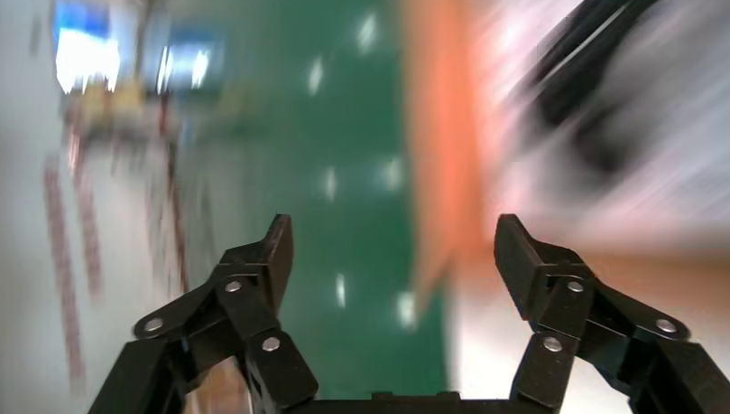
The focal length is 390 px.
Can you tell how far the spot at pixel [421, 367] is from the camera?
15 in
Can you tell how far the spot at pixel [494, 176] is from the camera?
11 in
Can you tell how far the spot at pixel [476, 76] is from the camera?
11 in
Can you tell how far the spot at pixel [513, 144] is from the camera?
10 in
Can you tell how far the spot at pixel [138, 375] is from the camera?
3 in
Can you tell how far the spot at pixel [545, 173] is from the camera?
10 in
